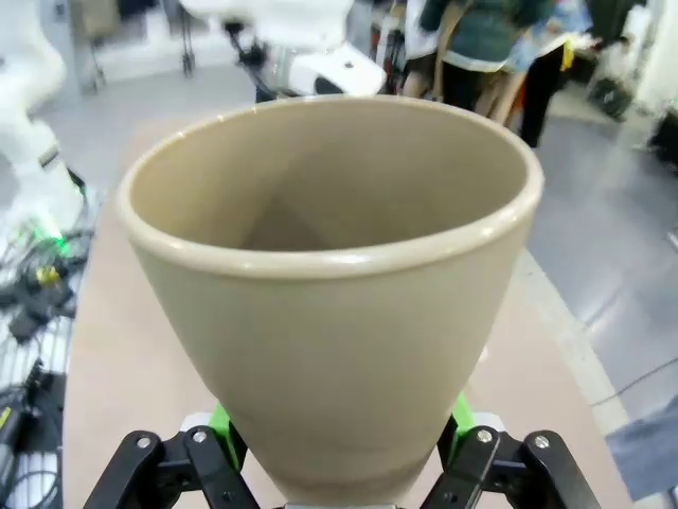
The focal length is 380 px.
When you look at this photo, can you tell me which of the two, pixel (12, 279) or pixel (102, 182), is positioned farther away from the camera that took it?
=> pixel (102, 182)
Where along the depth axis is pixel (593, 208), counting from the camera?
=> about 2.23 m
Guess how far pixel (300, 19) is from the lens.
=> about 0.28 m
In the actual world, pixel (102, 182) is how far from pixel (300, 19)?
=> about 2.21 m
Give me the range from the camera to pixel (630, 40).
=> about 3.05 m
